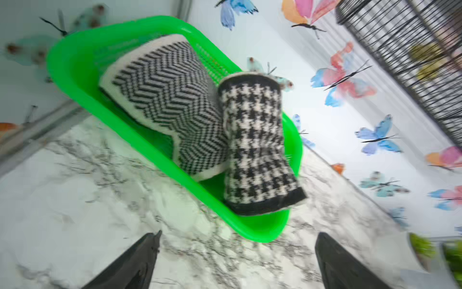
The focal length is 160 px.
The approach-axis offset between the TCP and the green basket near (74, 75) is 16 centimetres.
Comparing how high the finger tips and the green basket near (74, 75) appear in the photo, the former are lower.
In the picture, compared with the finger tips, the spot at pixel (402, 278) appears lower.
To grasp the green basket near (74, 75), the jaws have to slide left.
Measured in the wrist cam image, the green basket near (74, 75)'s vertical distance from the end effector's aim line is 7 centimetres up.
